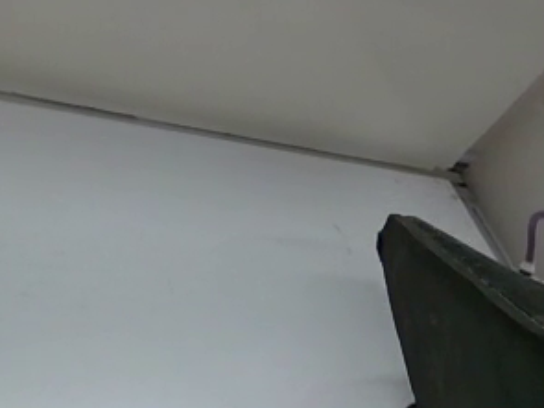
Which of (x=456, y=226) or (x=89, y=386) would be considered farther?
(x=456, y=226)

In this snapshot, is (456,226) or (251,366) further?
(456,226)

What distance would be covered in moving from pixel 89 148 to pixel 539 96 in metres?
0.654

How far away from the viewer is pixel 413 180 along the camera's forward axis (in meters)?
1.021

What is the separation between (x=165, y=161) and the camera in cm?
77.1

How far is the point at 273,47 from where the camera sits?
2.611 ft

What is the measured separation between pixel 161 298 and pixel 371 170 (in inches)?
16.55

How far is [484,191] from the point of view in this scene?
3.666 feet

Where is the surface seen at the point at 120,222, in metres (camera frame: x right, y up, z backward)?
(-0.145, -0.018, -0.682)

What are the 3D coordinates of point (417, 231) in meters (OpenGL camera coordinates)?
(0.026, -0.005, -0.135)

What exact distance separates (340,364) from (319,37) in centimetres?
35.0

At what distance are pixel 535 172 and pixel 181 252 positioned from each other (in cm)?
57.6

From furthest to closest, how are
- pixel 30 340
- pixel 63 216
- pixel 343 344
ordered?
pixel 343 344 → pixel 63 216 → pixel 30 340

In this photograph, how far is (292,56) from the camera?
0.817m

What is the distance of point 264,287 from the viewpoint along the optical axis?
730 millimetres

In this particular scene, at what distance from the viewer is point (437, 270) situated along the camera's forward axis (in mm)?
122

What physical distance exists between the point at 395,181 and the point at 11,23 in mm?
547

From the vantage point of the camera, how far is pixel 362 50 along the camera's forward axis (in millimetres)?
843

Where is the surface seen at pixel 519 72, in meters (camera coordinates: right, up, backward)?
(0.318, 0.171, -0.963)

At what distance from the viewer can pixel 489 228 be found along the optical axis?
104.5cm

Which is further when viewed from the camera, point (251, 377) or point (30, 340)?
point (251, 377)

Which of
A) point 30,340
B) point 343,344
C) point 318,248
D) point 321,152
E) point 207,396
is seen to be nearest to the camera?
point 30,340

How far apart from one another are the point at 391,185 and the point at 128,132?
1.248ft
